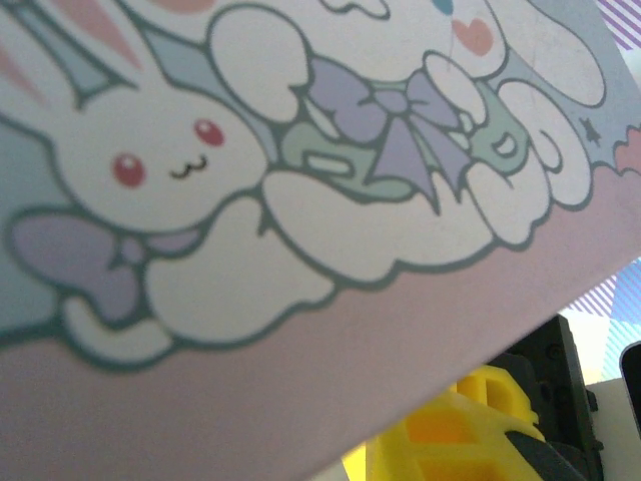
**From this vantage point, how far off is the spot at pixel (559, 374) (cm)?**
Its depth is about 14.6cm.

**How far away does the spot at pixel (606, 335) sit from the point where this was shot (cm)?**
The spot at pixel (606, 335) sits about 56.5cm away.

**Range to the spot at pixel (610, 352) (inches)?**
22.3in, roughly.

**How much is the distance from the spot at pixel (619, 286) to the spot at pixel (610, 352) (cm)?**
10.4cm

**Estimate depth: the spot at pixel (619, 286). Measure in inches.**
That's 21.2in.

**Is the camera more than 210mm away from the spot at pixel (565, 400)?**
No

